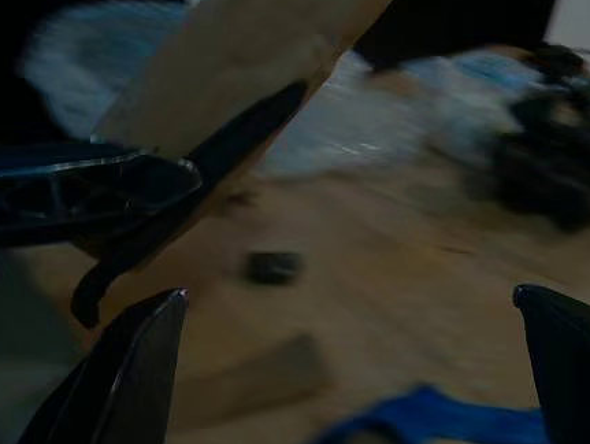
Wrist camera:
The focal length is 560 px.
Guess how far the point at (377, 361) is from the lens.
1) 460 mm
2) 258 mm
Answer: 2)
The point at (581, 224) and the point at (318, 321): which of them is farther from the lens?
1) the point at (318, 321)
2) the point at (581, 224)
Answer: 2)
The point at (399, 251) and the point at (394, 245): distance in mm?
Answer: 7 mm
